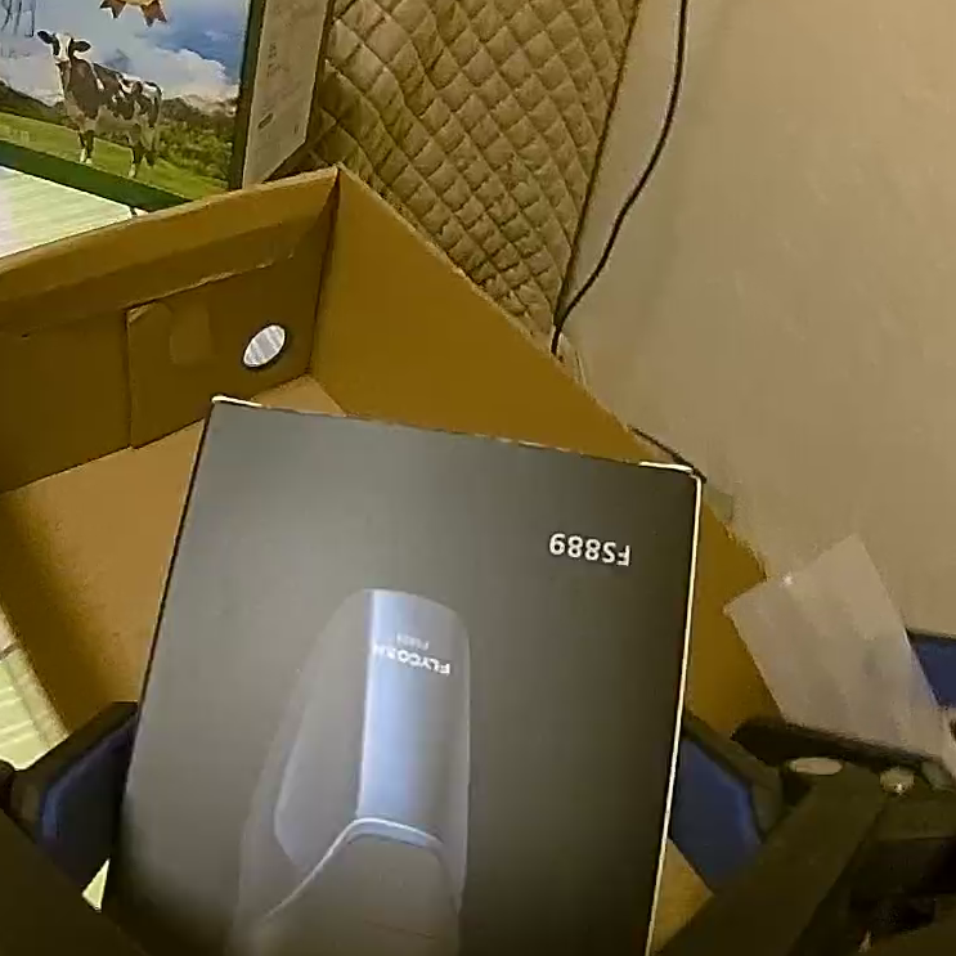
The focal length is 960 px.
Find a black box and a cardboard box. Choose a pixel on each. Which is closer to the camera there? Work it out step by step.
Black box: pixel (414, 695), depth ≈ 12.9 cm
Cardboard box: pixel (107, 16), depth ≈ 48.6 cm
Comparison: 12.9 < 48.6
Answer: black box
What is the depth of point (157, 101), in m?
0.52
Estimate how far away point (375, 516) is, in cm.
13.8
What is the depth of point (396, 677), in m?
0.13
